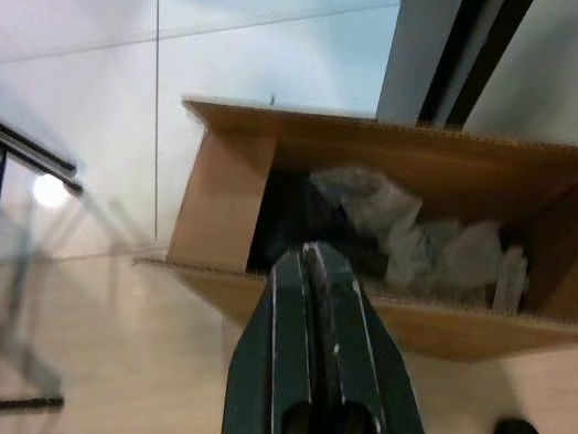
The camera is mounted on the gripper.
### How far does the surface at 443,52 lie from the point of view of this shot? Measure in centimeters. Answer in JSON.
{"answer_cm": 44}

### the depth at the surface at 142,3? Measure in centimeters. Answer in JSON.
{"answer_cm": 101}

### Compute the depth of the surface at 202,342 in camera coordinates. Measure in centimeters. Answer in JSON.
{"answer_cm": 74}

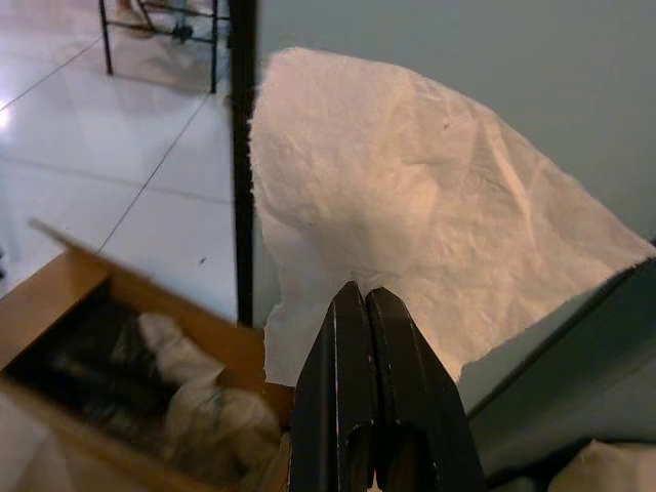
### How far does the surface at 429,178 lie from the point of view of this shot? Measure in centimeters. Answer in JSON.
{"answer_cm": 11}

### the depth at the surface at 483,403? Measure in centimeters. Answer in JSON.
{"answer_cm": 70}

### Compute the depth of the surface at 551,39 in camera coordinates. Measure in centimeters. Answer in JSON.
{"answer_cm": 28}

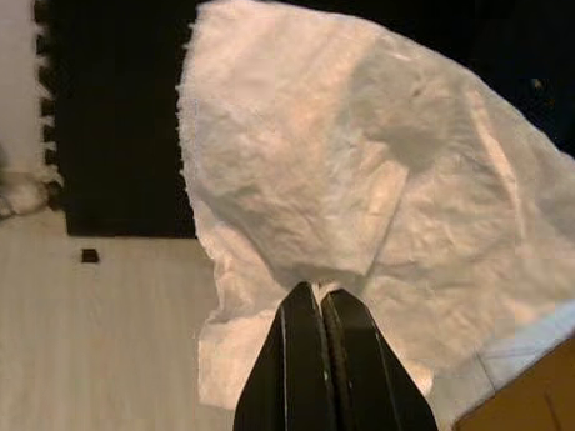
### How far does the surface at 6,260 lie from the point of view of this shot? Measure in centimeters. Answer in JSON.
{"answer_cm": 93}

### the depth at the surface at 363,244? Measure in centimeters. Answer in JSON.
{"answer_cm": 11}

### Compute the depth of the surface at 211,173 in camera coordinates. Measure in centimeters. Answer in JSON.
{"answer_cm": 11}

